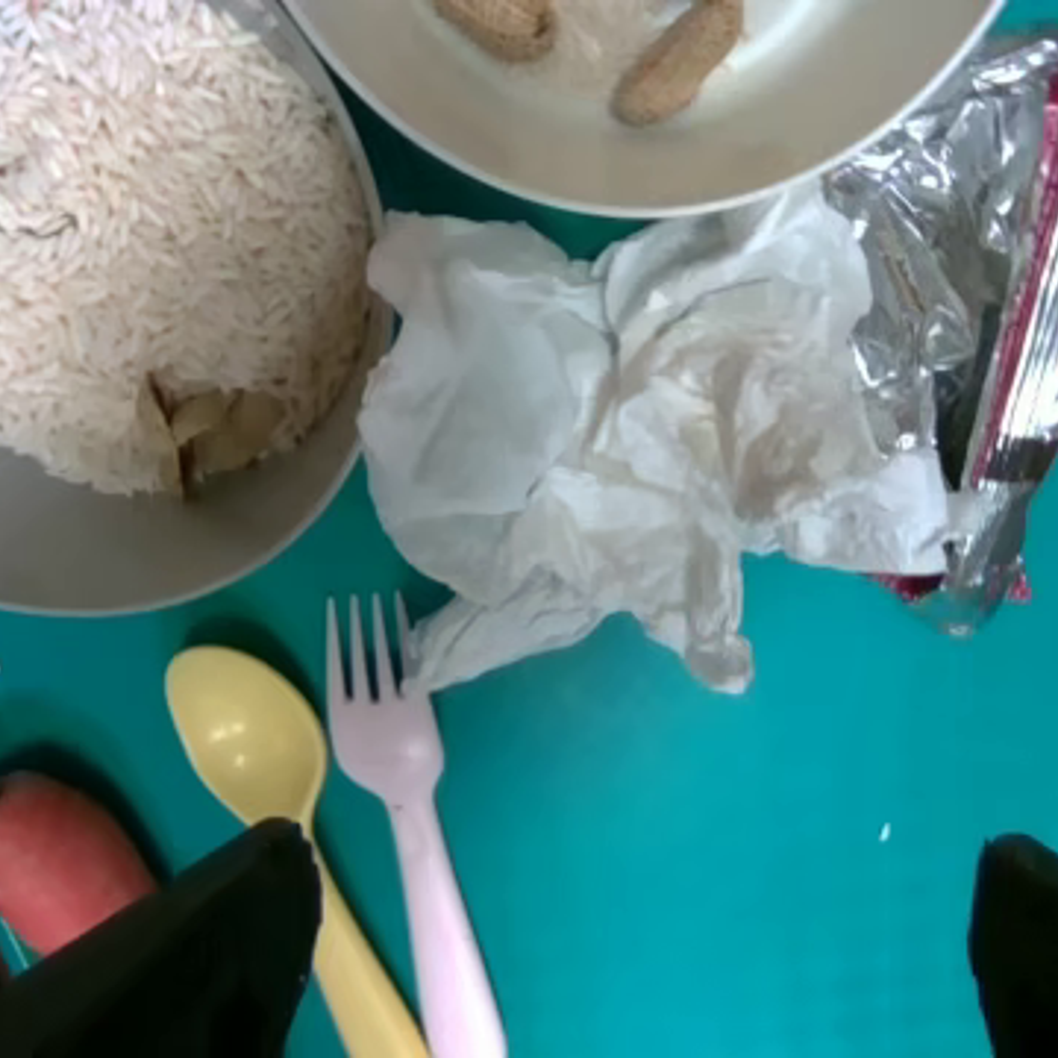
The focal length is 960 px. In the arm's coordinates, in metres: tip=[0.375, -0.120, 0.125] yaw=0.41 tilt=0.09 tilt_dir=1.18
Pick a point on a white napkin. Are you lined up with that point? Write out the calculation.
White napkin: pixel (615, 427)
Where the gripper would land: (609, 510)
Offset right in the picture ≈ 0.000 m
Offset up in the picture ≈ 0.016 m
Picture right, in the arm's axes = (cos(yaw), sin(yaw)) = (cos(0.41), sin(0.41)) = (0.917, 0.399)
Picture up, in the arm's axes = (-sin(yaw), cos(yaw)) = (-0.399, 0.917)
Move = offset right * picture right + offset up * picture up = 0.000 * (0.917, 0.399) + 0.016 * (-0.399, 0.917) = (-0.006, 0.015) m
New position = tip + move = (0.375, -0.120) + (-0.006, 0.015) = (0.369, -0.105) m
Distance to move = sqrt((-0.006)^2 + 0.015^2) = 0.016 m
Lined up (within 0.02 m)? 0.016 < 0.02, so yes
